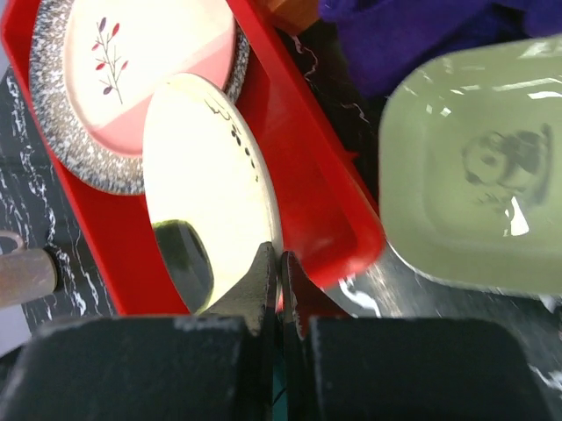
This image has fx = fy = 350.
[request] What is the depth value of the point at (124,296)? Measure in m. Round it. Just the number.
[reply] 0.36
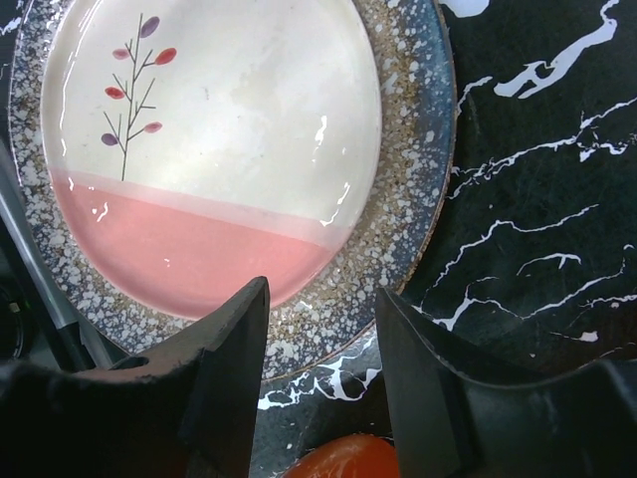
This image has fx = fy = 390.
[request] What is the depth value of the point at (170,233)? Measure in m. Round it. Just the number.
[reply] 0.23
